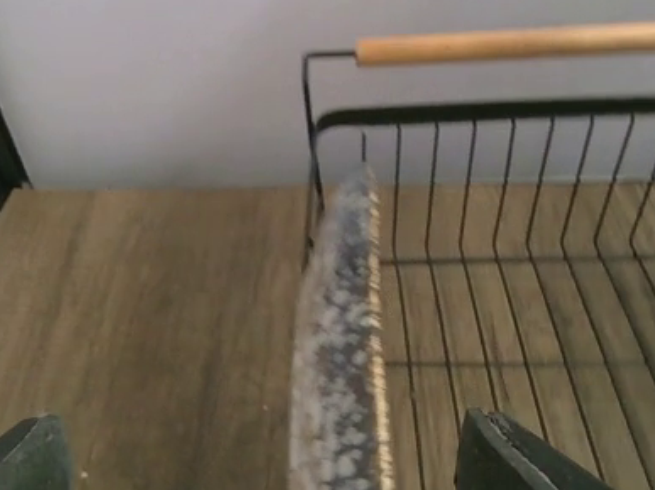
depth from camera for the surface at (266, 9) Its depth is about 58.3 centimeters.
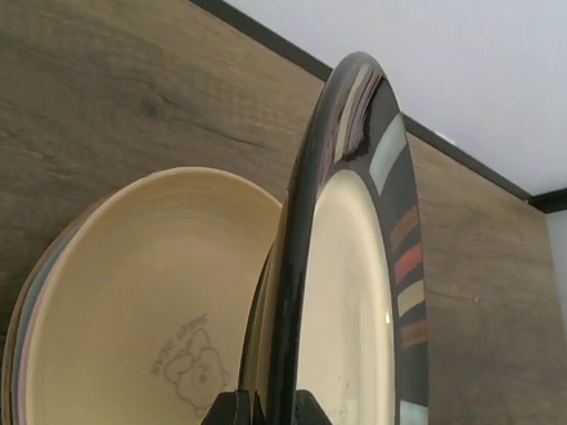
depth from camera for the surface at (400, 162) Its depth is about 21.8 centimeters.
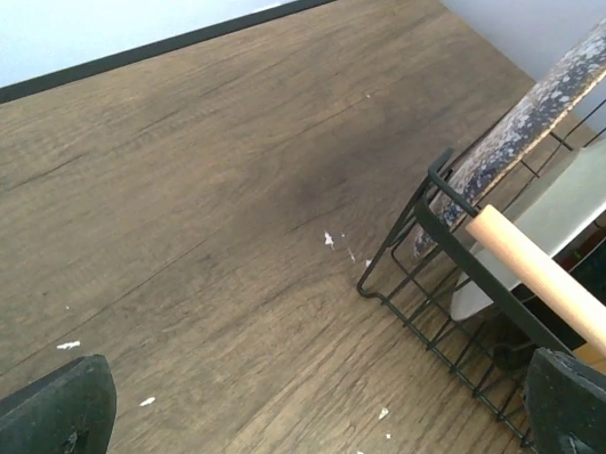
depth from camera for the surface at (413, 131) Its depth is about 54.8 centimeters.
